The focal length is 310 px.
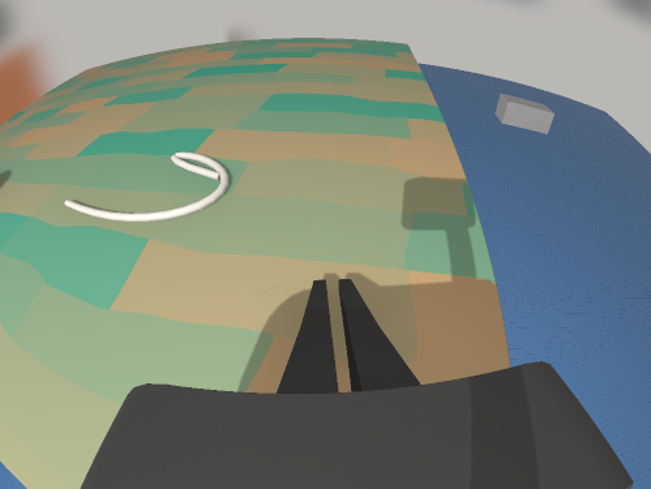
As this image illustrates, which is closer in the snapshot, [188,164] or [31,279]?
[31,279]

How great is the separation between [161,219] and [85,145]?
0.846 feet

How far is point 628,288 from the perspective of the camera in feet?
3.873

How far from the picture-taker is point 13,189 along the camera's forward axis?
25.9 centimetres

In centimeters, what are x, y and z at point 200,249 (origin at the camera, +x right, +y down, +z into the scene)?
(-8.4, 0.4, 19.6)

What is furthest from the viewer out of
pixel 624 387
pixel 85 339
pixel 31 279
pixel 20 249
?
pixel 624 387

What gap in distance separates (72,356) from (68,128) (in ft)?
1.519

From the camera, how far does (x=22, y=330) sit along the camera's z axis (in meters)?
0.139

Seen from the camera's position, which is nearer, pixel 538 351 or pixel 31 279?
pixel 31 279

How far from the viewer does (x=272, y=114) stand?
34.1 cm

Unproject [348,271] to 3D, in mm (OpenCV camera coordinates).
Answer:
(14, 17, 186)

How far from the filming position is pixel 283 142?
0.292m

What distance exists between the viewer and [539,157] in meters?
2.082

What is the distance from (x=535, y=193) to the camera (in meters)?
1.738

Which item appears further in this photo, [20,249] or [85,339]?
[20,249]

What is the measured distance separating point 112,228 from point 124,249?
0.033m

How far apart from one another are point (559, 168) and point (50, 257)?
287.0 centimetres

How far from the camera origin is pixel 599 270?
1.285m

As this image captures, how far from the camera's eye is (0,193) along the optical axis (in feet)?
0.837

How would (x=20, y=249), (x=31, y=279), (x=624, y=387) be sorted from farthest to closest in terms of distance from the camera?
(x=624, y=387)
(x=20, y=249)
(x=31, y=279)

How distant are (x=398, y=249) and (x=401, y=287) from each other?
0.030 metres

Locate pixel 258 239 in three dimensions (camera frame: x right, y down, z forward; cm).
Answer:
(-4.5, -0.3, 20.3)

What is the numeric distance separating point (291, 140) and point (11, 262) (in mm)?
308
